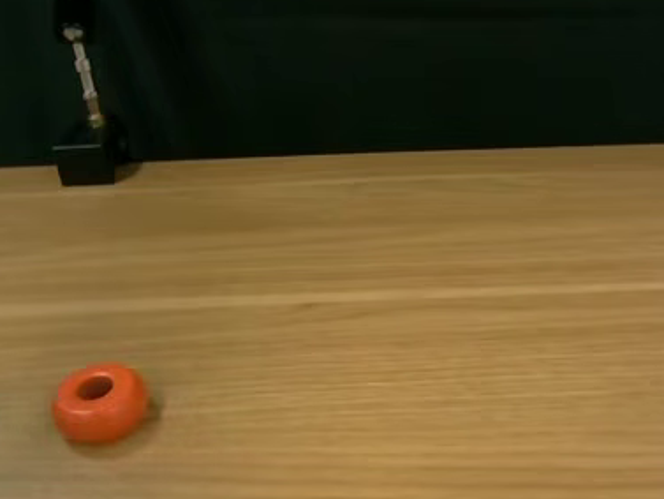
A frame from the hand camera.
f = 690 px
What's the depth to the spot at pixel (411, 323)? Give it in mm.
389
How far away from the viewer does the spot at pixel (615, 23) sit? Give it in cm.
63
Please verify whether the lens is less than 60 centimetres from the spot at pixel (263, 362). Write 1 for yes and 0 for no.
1
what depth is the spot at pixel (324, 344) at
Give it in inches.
15
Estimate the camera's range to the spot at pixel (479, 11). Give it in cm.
64
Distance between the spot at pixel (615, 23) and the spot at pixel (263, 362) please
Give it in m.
0.48
